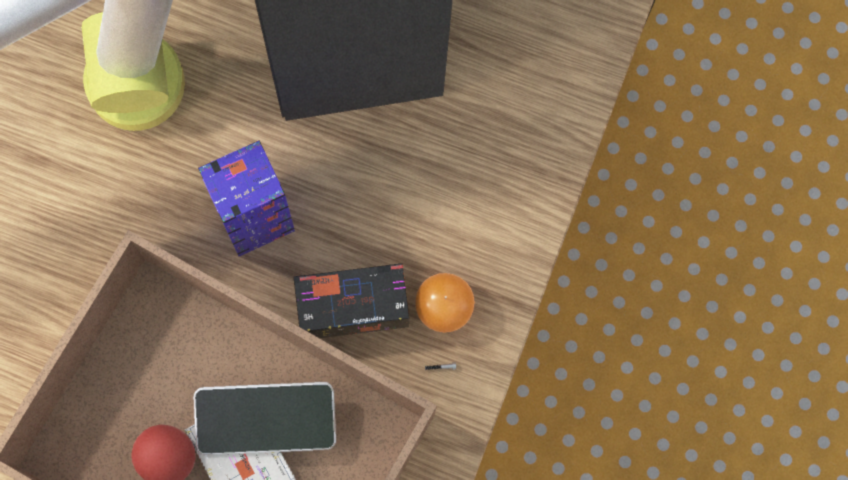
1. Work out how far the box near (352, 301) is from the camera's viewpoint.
around 2.05 meters
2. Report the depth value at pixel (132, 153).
around 2.15 meters
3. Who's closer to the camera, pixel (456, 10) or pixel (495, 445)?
pixel (456, 10)
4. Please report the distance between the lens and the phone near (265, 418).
around 2.05 meters
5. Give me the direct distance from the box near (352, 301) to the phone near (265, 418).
around 0.17 meters
